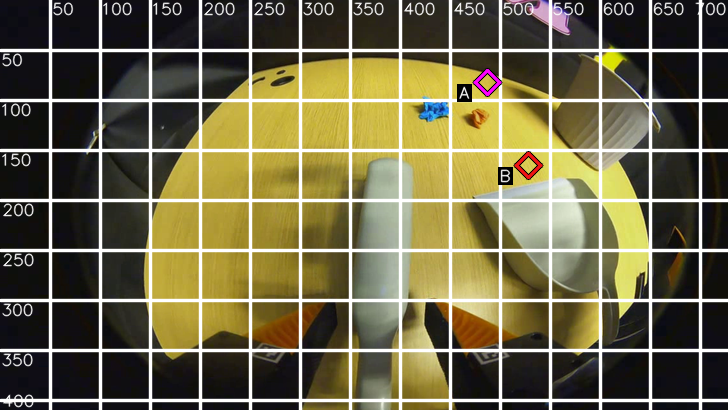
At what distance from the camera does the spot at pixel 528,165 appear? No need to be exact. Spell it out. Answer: twenty-two centimetres
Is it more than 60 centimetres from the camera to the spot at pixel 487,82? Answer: no
